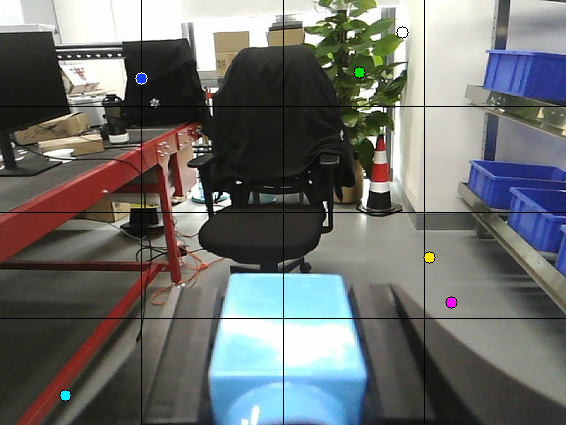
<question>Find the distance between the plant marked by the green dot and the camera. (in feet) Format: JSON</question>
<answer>{"answer_ft": 8.7}</answer>
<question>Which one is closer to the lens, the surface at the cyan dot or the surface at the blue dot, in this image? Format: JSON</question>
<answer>{"answer": "surface at the cyan dot"}</answer>
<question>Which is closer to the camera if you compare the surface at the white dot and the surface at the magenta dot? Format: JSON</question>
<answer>{"answer": "surface at the magenta dot"}</answer>
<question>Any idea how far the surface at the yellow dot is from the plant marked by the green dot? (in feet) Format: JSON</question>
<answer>{"answer_ft": 3.8}</answer>
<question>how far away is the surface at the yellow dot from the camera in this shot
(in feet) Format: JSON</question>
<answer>{"answer_ft": 7.6}</answer>
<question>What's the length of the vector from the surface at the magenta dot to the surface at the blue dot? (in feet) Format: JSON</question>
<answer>{"answer_ft": 5.9}</answer>
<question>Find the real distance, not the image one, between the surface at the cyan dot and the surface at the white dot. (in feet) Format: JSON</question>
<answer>{"answer_ft": 9.2}</answer>
